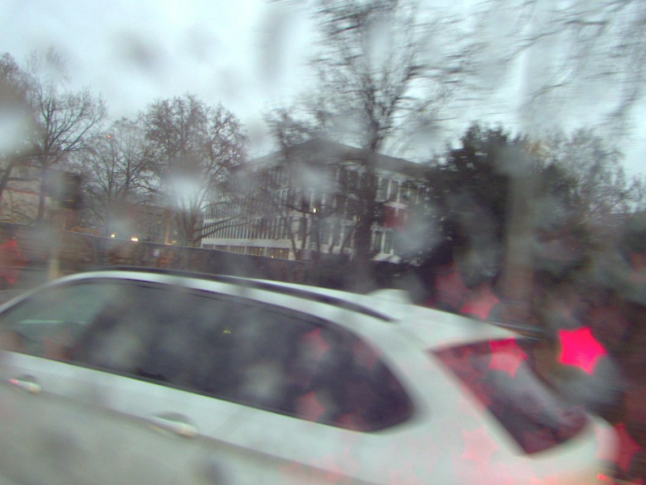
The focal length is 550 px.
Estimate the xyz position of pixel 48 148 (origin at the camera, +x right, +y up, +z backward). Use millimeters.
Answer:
(-16394, 5351, -33332)

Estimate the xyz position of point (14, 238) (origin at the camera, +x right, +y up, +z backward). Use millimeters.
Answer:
(-17958, 146, -32164)

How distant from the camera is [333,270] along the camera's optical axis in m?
24.3

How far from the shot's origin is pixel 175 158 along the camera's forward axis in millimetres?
61521

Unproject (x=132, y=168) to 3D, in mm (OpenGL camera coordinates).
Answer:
(-19927, 7310, -58158)

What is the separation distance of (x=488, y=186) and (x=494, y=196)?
20.7 inches

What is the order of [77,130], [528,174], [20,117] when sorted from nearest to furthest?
1. [528,174]
2. [20,117]
3. [77,130]

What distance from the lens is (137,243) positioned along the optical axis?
35.8 m

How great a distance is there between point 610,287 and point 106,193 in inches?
2470

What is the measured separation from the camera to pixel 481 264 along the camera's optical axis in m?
23.8

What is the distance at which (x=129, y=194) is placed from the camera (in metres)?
59.9

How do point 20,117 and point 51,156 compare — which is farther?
point 51,156

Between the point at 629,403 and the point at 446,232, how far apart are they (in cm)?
2028

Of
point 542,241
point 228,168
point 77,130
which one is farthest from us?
point 228,168

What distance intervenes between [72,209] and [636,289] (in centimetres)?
2799

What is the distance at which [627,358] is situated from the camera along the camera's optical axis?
23.8 feet

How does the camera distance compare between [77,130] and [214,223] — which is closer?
[77,130]

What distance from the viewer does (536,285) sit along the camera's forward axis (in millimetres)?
22772

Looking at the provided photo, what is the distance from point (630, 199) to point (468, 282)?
1966 centimetres

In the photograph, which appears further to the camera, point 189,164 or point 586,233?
point 189,164

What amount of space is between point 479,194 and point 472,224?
49.8 inches

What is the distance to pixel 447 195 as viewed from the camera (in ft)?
80.3

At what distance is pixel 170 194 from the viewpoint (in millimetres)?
36793
